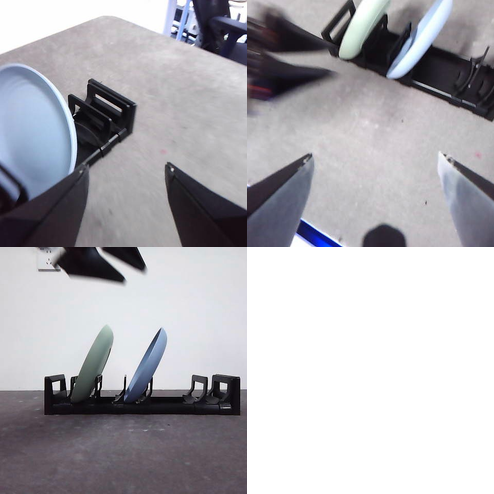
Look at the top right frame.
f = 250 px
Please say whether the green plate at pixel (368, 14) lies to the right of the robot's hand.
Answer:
No.
